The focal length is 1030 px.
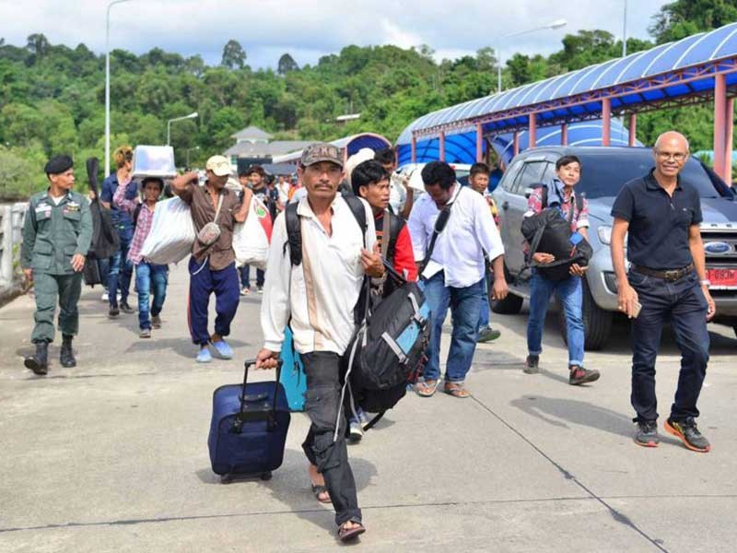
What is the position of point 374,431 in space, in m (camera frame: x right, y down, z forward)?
(0.04, 0.97, 6.46)

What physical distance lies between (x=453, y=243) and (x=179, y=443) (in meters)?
2.52

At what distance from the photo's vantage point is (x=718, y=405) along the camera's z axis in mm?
7178

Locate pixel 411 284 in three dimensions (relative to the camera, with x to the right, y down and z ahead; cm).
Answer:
(20, 4, 482)

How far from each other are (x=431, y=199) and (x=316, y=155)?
3.12m

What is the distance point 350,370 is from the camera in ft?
15.3

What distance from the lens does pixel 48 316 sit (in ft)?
27.9

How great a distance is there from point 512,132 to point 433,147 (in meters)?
8.42

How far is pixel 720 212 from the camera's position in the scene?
9.14 meters

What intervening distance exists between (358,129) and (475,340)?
2849 inches

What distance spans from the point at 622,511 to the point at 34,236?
554cm

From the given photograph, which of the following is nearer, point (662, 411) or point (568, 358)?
point (662, 411)

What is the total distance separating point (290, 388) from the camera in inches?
193

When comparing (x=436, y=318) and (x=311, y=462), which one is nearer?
(x=311, y=462)

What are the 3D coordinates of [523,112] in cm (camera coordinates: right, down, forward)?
(450, -474, 2977)

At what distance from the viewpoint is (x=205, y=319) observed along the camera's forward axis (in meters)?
9.06

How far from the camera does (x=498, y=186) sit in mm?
11932

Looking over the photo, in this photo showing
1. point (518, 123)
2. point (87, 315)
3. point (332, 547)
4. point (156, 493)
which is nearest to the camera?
point (332, 547)

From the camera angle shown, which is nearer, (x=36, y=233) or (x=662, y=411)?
(x=662, y=411)

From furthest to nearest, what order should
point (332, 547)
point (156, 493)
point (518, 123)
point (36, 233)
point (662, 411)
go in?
1. point (518, 123)
2. point (36, 233)
3. point (662, 411)
4. point (156, 493)
5. point (332, 547)

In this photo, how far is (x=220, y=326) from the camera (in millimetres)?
9294

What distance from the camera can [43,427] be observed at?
6624 millimetres

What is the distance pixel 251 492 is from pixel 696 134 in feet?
163
